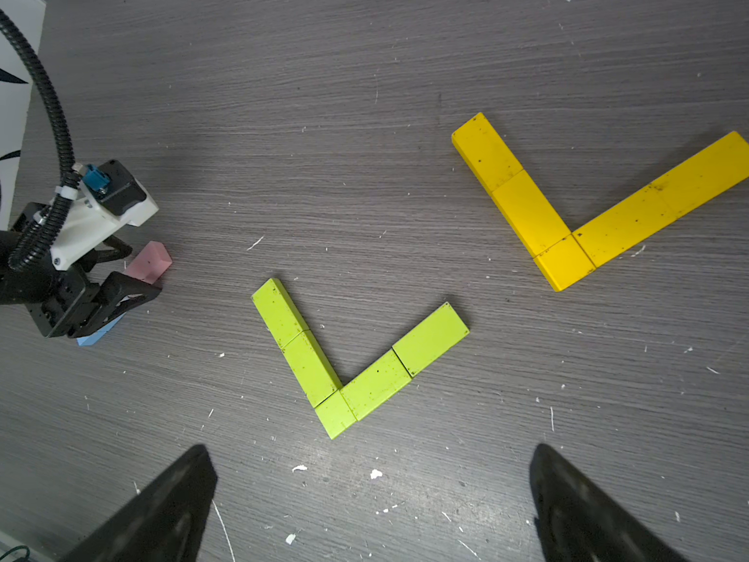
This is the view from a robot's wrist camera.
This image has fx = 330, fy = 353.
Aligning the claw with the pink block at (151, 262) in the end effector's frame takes 26.9 centimeters left and 7.2 centimeters down.
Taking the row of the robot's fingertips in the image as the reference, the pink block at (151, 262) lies above it.
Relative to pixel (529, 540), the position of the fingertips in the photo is higher.
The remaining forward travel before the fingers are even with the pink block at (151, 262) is 28.3 centimeters.
